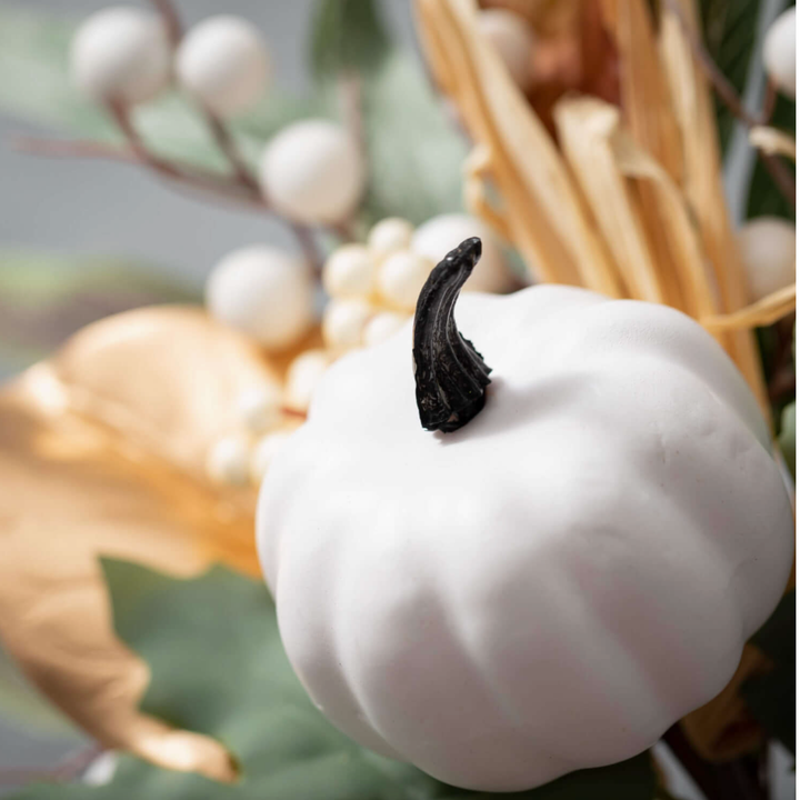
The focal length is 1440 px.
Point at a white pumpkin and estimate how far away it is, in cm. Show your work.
Location: (529, 542)
Edges: (289, 658), (765, 427)
Size in pixels = sqrt((765 - 289)**2 + (658 - 427)**2) = 529 px
Actual size ~ 6.8 cm
Distance = focal length * actual size / size in pixels = 1440 * 6.8 / 529 = 18.5 cm
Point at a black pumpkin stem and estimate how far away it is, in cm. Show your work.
Location: (447, 348)
Edges: (447, 432), (451, 250)
Size in pixels = sqrt((451 - 447)**2 + (432 - 250)**2) = 182 px
Actual size ~ 2.4 cm
Distance = focal length * actual size / size in pixels = 1440 * 2.4 / 182 = 19.0 cm
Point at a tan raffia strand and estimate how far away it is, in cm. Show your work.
Location: (608, 191)
Edges: (575, 100), (650, 300)
Size in pixels = sqrt((650 - 575)**2 + (300 - 100)**2) = 214 px
Actual size ~ 3.5 cm
Distance = focal length * actual size / size in pixels = 1440 * 3.5 / 214 = 23.6 cm
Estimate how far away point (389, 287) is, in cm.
25.4
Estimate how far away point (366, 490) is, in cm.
19.3
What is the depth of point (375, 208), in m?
0.306
